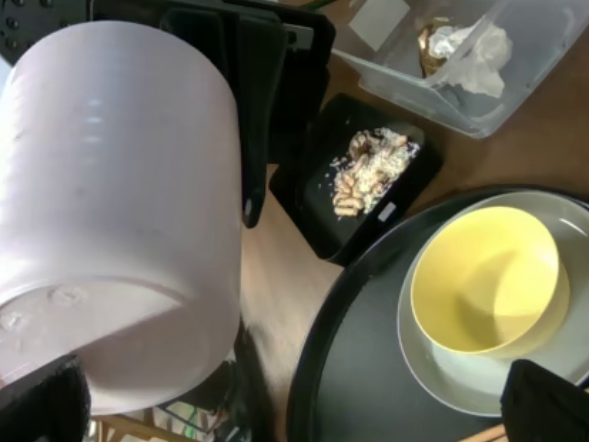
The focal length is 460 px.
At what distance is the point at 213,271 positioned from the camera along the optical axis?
10.0cm

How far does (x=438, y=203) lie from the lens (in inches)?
18.50

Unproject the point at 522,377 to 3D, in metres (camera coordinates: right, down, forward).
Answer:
(0.043, 0.030, 0.088)

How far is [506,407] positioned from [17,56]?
0.892ft

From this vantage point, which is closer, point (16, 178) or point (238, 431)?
point (16, 178)

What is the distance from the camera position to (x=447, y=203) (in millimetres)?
464

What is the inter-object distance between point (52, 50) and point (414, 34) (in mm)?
674

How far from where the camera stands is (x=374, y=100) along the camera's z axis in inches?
27.53

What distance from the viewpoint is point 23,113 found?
11.0 centimetres

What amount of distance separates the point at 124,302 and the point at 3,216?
30 millimetres

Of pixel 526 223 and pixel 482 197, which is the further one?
pixel 482 197

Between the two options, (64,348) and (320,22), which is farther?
(320,22)

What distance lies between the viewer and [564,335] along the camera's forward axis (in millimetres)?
334

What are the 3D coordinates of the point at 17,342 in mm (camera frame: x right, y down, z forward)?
(-57, 25, 95)

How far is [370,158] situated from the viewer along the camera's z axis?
60.9 centimetres

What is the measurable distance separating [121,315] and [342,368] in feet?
1.387

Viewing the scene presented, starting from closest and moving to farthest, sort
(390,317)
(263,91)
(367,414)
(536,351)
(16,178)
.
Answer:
(16,178), (263,91), (536,351), (367,414), (390,317)

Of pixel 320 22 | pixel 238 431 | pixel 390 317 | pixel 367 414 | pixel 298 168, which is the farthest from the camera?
pixel 298 168

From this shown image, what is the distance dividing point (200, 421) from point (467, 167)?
0.431 metres

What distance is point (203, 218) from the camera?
0.104 meters

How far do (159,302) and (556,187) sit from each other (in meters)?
0.403

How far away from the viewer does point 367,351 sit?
0.473 meters

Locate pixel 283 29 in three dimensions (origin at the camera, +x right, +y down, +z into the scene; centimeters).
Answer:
(-0.4, -7.2, 17.1)
